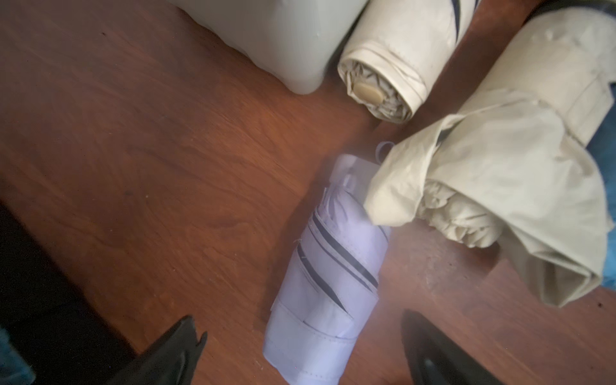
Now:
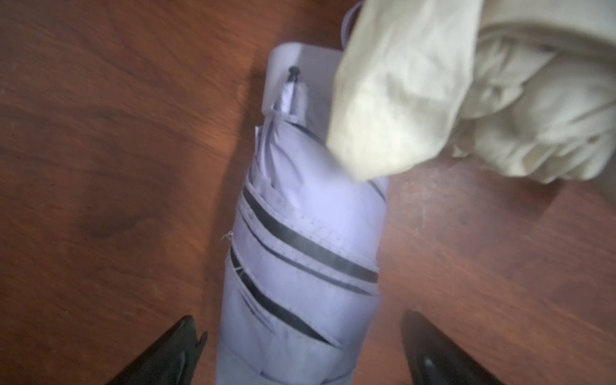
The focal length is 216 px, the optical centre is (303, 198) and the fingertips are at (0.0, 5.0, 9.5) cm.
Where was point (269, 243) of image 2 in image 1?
[324, 246]
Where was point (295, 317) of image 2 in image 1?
[330, 289]
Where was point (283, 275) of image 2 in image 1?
[328, 264]
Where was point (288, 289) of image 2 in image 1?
[330, 273]
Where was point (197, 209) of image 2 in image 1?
[275, 223]
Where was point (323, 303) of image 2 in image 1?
[346, 286]
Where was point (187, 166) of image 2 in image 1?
[276, 198]
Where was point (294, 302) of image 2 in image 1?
[331, 281]
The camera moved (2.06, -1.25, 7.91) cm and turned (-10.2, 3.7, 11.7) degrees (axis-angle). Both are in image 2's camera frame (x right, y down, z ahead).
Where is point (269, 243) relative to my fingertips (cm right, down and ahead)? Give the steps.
Same point in image 1: (324, 246)
Lens distortion: small
With the camera's turn undone = (324, 246) rotated by (10.2, -3.7, -11.7) degrees = (315, 203)
Shift in x = 315 - 269 = 46 px
Pixels from centre = 315 - 303 = 12 px
Depth = (focal length × move right - pixels from centre × move ahead) / shift = (216 × 2.06 - 12 × 7.91) / 46 = (444.96 - 94.92) / 46 = 350.04 / 46 = 7.6 cm
Right of the camera = (x - centre x) × depth / focal length = (269 - 303) × 7.6 / 216 = -1.2 cm
Down from the camera = (y - centre y) × depth / focal length = (243 - 198) × 7.6 / 216 = 1.6 cm
From the fingertips = (right, down, depth) - fingertips = (-1.2, 1.6, 7.6) - (0.0, 5.0, 9.5) = (-1.2, -3.4, -1.9) cm
Between the fingers? no
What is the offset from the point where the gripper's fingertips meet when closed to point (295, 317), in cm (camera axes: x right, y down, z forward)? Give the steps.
Same point in image 1: (330, 289)
Lens distortion: small
With the camera's turn undone = (330, 289) rotated by (10.2, -3.7, -11.7) degrees = (328, 241)
Shift in y = 241 - 317 = -76 px
Pixels from centre = 241 - 198 = 43 px
Depth = (focal length × move down - pixels from centre × move ahead) / shift = (216 × (-1.25) - 43 × 7.91) / (-76) = (-270 - 340.13) / (-76) = -610.13 / (-76) = 8.0 cm
Right of the camera ≈ -0.3 cm
Down from the camera ≈ 4.1 cm
From the fingertips = (right, down, depth) - fingertips = (-0.3, 4.1, 8.0) - (0.0, 5.0, 9.5) = (-0.3, -0.9, -1.5) cm
Between the fingers? maybe
